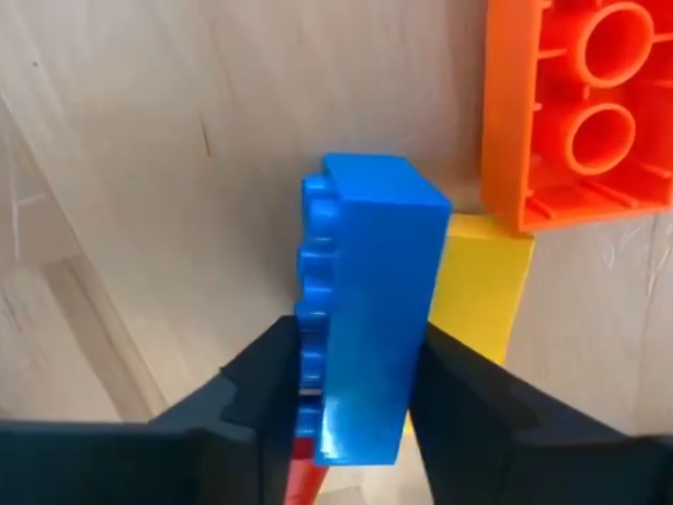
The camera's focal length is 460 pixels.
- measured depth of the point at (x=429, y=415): 8.5 centimeters
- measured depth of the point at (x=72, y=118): 9.5 centimeters
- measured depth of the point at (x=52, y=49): 9.0 centimeters
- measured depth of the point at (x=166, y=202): 10.5 centimeters
